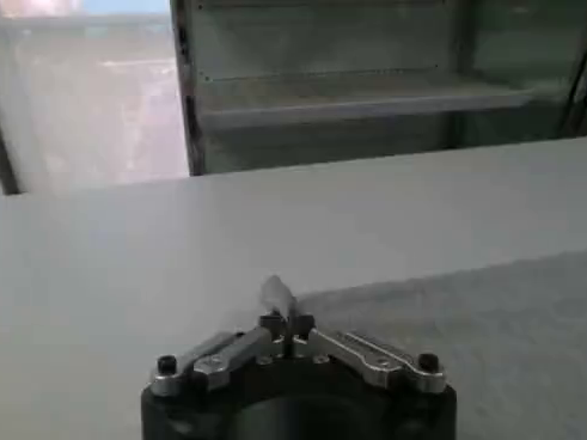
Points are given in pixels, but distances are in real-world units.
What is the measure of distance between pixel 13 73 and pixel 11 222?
128.3 cm

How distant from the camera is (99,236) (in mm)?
304

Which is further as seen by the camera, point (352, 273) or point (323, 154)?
point (323, 154)

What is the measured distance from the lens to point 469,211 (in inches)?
13.89

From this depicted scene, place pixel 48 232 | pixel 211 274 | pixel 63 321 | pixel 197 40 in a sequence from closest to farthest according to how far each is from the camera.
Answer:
pixel 63 321
pixel 211 274
pixel 48 232
pixel 197 40

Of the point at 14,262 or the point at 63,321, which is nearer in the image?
the point at 63,321

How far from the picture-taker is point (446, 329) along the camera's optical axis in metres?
0.225

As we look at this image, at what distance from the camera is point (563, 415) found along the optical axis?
0.180m

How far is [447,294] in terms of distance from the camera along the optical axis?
25.1 cm

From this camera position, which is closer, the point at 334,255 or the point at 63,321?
the point at 63,321

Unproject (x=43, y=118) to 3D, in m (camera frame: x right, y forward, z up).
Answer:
(-0.901, 1.349, 0.365)

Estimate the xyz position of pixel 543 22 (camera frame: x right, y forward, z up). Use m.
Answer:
(0.649, 1.085, 0.516)

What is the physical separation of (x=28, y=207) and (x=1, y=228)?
39 mm

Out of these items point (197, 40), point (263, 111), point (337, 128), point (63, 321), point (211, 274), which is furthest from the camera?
point (337, 128)

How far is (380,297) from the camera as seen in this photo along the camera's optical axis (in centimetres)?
24.8

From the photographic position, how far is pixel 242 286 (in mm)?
254

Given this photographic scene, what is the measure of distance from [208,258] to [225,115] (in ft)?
2.265

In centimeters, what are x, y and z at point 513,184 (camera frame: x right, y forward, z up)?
(21.4, 40.3, 3.4)

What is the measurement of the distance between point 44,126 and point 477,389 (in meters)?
1.589

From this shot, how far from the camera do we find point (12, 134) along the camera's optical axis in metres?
1.346

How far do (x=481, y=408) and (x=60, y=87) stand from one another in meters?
1.550

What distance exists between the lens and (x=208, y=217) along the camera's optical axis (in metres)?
0.335

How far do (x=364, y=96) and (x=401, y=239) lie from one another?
32.13 inches
